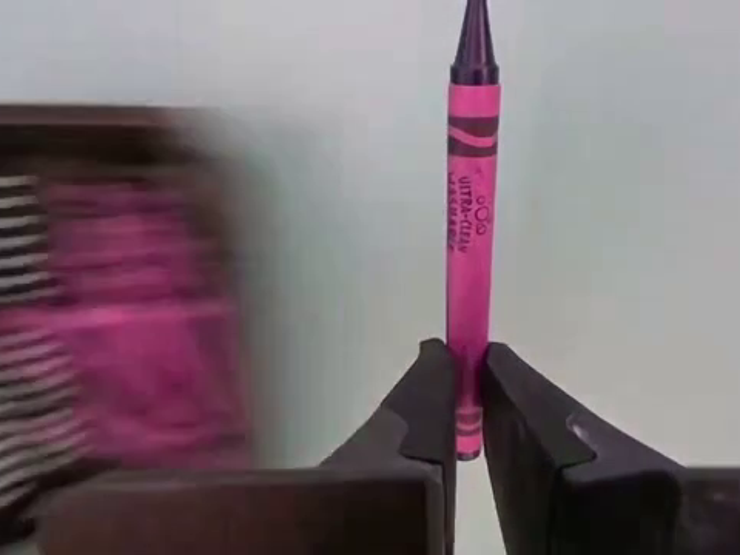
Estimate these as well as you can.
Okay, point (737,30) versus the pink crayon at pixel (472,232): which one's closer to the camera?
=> The pink crayon at pixel (472,232).
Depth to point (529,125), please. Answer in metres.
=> Roughly 0.165 m.
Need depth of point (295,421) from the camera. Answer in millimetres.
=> Roughly 204 mm.
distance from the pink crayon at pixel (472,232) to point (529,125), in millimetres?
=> Roughly 96 mm.
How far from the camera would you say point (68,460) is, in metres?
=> Roughly 0.201 m.
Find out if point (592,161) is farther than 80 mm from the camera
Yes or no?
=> Yes.
